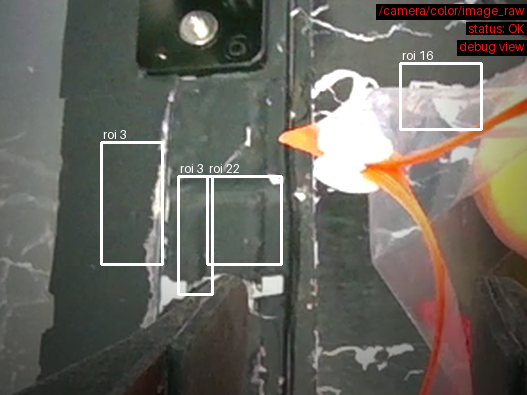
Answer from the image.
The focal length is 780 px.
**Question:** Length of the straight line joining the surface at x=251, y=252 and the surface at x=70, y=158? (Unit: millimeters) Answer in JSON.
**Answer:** {"result_mm": 110}

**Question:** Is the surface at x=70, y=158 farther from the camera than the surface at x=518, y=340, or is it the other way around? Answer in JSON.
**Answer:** {"result": "surface at x=70, y=158"}

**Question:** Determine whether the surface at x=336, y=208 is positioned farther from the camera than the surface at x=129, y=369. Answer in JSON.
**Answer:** {"result": true}

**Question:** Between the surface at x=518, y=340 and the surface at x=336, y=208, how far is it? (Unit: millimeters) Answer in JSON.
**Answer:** {"result_mm": 280}

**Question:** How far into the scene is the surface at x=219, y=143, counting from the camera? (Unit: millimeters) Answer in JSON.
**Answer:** {"result_mm": 406}

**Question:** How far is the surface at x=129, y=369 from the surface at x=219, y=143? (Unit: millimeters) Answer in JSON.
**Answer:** {"result_mm": 312}

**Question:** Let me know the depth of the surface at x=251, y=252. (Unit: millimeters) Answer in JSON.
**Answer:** {"result_mm": 385}

